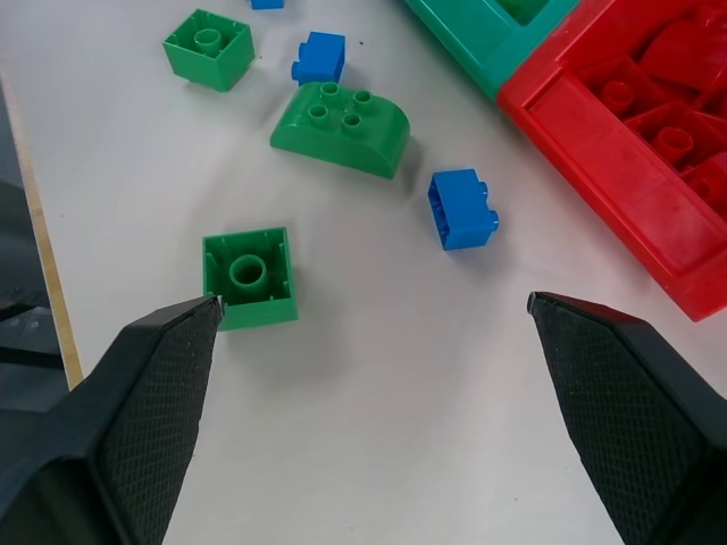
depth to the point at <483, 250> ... 0.197 m
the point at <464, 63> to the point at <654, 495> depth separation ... 0.152 m
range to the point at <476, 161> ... 0.221 m
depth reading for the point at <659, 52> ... 0.189 m
